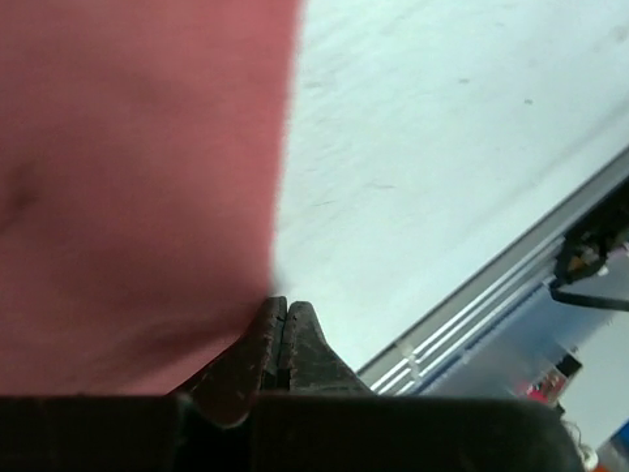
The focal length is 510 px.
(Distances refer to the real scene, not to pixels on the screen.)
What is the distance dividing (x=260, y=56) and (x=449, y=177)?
98mm

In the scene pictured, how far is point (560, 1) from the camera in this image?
0.489ft

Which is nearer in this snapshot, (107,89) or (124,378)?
(107,89)

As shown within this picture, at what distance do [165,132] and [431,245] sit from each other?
0.134 m

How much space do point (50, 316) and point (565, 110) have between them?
190 millimetres

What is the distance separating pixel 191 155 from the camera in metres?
0.103

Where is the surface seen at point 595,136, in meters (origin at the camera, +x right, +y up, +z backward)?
(0.129, 0.046, -0.237)

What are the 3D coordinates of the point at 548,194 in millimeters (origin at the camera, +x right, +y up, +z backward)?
(114, 20, -251)

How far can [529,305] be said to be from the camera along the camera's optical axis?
380 millimetres

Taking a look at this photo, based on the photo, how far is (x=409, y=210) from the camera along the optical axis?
6.85 inches

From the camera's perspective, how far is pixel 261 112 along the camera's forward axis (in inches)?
4.22

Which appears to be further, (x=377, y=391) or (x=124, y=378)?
(x=377, y=391)

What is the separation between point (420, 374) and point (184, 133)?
0.271m

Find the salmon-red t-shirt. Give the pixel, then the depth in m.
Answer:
[84, 132], 0.085 m

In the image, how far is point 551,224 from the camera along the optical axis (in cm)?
28.9

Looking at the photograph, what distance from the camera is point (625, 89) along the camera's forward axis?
222 mm

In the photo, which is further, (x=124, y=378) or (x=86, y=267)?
(x=124, y=378)

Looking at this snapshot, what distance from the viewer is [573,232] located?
1.075 feet
